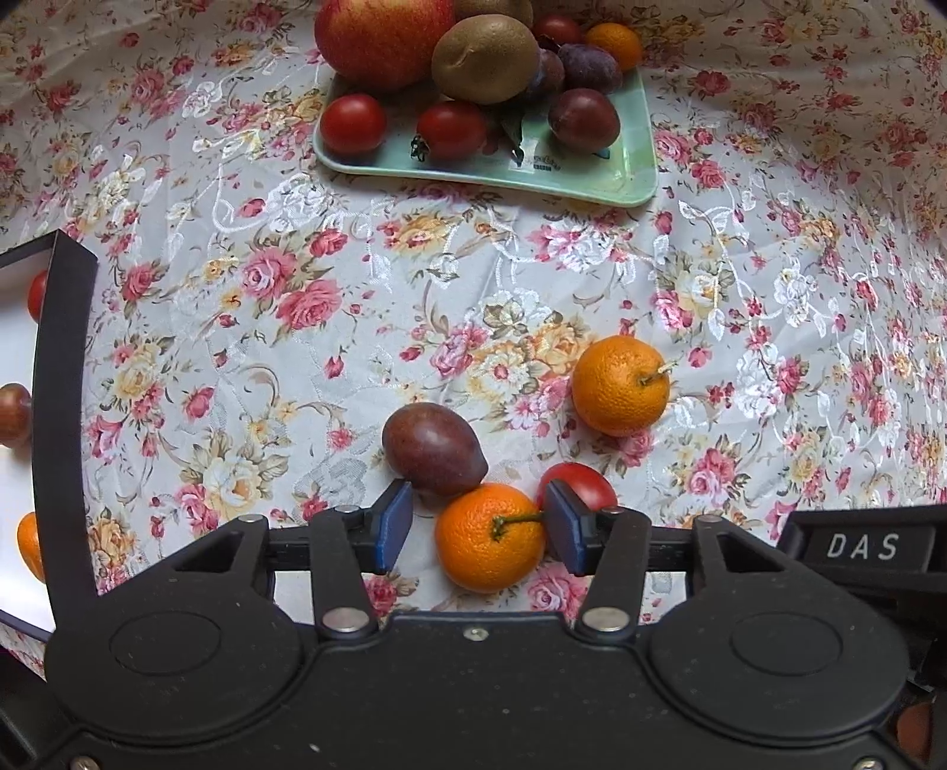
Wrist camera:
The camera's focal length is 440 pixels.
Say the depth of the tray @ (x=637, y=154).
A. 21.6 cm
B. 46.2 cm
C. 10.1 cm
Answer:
A.
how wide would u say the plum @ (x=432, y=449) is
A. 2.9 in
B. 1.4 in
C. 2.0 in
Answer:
B.
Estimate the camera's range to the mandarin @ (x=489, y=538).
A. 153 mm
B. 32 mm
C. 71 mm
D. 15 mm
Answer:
A.
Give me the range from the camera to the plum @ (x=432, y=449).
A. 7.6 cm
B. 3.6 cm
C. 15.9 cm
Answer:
C.
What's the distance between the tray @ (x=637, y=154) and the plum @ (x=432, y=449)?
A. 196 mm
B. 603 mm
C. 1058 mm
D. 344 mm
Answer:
A.
